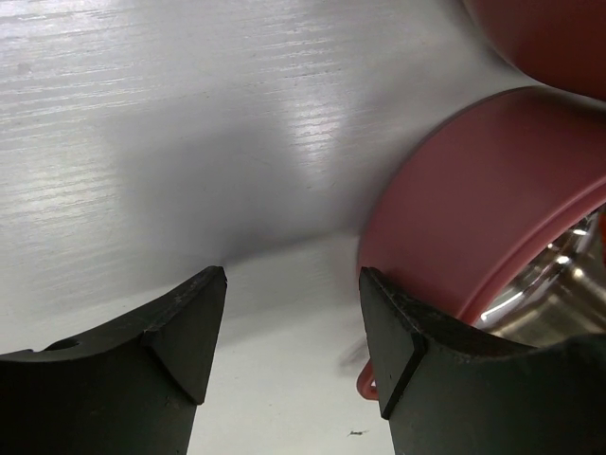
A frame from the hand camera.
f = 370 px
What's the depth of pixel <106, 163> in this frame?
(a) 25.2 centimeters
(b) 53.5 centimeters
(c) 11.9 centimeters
c

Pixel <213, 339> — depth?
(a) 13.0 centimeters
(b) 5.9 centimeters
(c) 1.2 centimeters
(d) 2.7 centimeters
a

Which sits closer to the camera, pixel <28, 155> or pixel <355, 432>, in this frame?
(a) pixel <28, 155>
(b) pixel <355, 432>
a

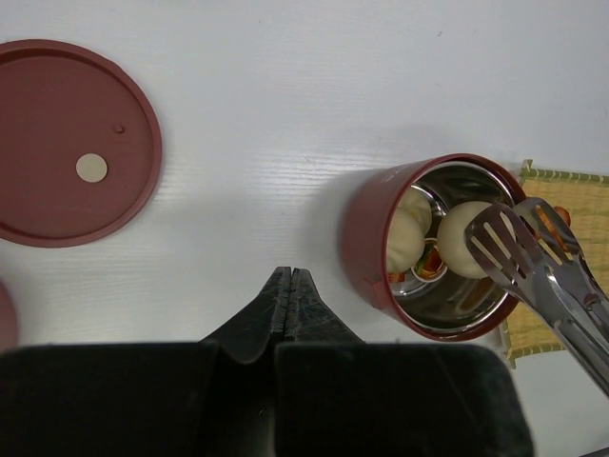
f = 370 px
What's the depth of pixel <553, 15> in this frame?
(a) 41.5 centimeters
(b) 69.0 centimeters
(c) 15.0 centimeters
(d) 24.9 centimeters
a

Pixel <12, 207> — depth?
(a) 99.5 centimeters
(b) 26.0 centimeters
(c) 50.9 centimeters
b

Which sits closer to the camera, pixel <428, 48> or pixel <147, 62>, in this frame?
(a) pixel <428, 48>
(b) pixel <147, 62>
b

